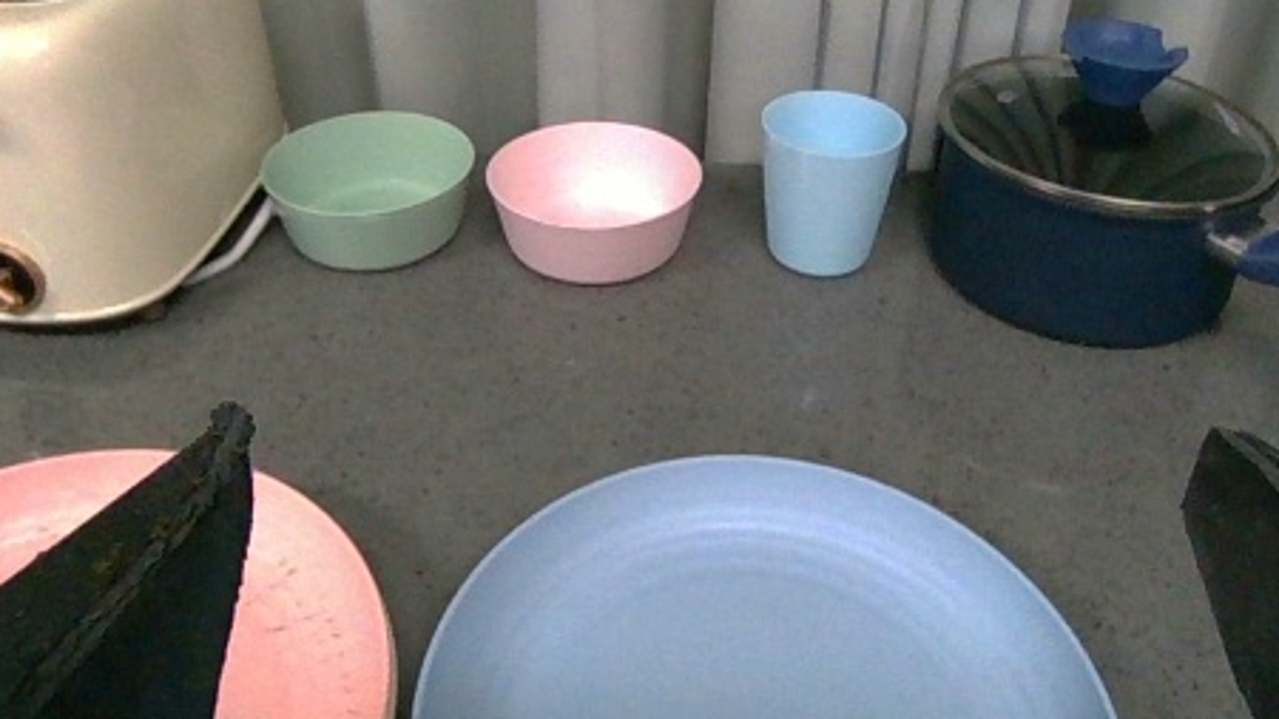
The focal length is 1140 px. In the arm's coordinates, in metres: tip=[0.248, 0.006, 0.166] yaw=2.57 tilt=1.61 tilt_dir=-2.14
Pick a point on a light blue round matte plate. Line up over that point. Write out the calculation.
Light blue round matte plate: at (720, 663)
Going straight down, the gripper lands: below the picture
Offset right in the picture ≈ 0.020 m
Offset up in the picture ≈ 0.201 m
Picture right, in the arm's axes = (cos(yaw), sin(yaw)) = (cos(2.57), sin(2.57)) = (-0.841, 0.541)
Picture up, in the arm's axes = (-sin(yaw), cos(yaw)) = (-0.541, -0.841)
Move = offset right × picture right + offset up × picture up = 0.020 × (-0.841, 0.541) + 0.201 × (-0.541, -0.841) = (-0.126, -0.158) m
Target = tip + move = (0.248, 0.006) + (-0.126, -0.158) = (0.122, -0.152) m
Distance to move = √((-0.126)² + (-0.158)²) = 0.202 m
Lined up already (within 0.02 m)? 0.202 ≥ 0.02, so no
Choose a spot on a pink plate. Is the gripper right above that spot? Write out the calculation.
Pink plate: at (305, 717)
Going straight down, the gripper lands: below the picture
Offset right in the picture ≈ -0.120 m
Offset up in the picture ≈ 0.171 m
Picture right, in the arm's axes = (cos(yaw), sin(yaw)) = (cos(2.57), sin(2.57)) = (-0.841, 0.541)
Picture up, in the arm's axes = (-sin(yaw), cos(yaw)) = (-0.541, -0.841)
Move = offset right × picture right + offset up × picture up = -0.120 × (-0.841, 0.541) + 0.171 × (-0.541, -0.841) = (0.008, -0.209) m
Target = tip + move = (0.248, 0.006) + (0.008, -0.209) = (0.256, -0.203) m
Distance to move = √(0.008² + (-0.209)²) = 0.209 m
Lined up (within 0.02 m)? 0.209 ≥ 0.02, so no
